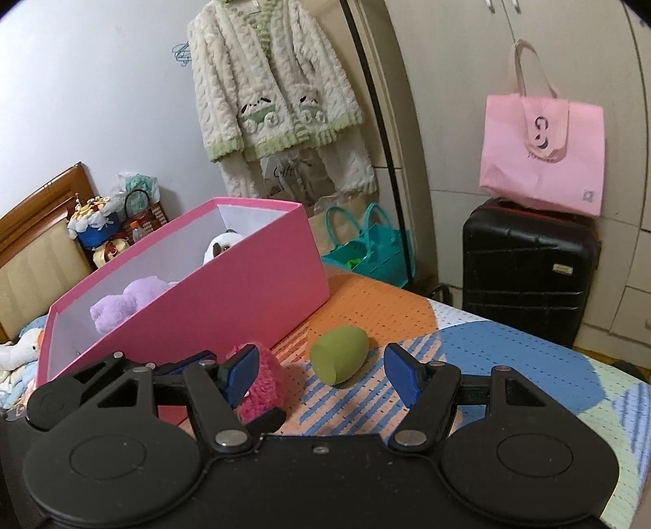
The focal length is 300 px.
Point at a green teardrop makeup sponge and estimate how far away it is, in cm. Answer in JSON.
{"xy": [337, 355], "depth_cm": 21.8}
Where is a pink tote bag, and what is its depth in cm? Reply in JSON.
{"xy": [543, 155], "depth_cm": 50.2}
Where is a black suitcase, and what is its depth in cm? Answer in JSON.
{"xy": [529, 263], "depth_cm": 57.4}
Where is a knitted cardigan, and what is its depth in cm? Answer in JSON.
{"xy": [272, 87], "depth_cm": 83.2}
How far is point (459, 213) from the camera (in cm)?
89.7
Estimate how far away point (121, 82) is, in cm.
98.2
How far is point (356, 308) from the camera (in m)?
0.306
